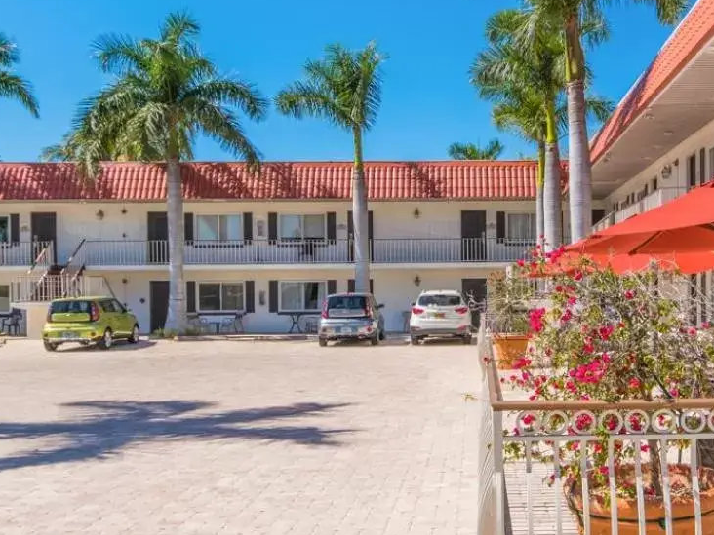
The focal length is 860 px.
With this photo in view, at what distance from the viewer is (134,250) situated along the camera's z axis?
35.5 metres

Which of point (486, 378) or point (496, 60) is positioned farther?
point (496, 60)

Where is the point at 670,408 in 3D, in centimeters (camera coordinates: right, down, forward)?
(132, 60, 347)

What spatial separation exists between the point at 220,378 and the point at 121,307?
13607 millimetres

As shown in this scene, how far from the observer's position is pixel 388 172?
115 ft

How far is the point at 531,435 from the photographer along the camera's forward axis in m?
3.60

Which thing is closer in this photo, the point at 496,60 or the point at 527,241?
the point at 496,60

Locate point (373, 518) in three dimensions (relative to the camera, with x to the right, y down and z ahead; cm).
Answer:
(14, 200, 691)

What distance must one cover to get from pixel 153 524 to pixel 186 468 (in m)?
2.23

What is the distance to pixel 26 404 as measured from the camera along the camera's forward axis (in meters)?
15.1

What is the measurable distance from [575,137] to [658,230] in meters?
14.5

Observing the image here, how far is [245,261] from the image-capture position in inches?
1377

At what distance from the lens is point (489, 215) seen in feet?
114

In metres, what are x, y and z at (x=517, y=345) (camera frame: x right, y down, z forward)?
(3.07, 1.49, 16.23)

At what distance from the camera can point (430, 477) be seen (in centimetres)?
834

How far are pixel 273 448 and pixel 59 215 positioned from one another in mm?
29109

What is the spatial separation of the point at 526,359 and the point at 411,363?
1668 cm

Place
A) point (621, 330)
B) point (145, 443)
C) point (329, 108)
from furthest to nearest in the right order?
point (329, 108)
point (145, 443)
point (621, 330)

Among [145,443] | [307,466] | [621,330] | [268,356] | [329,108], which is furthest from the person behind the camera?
[329,108]

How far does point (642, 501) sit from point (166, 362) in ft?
67.1

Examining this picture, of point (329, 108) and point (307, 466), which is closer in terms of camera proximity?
point (307, 466)

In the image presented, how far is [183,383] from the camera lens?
58.7 feet

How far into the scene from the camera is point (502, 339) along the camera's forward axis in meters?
16.5
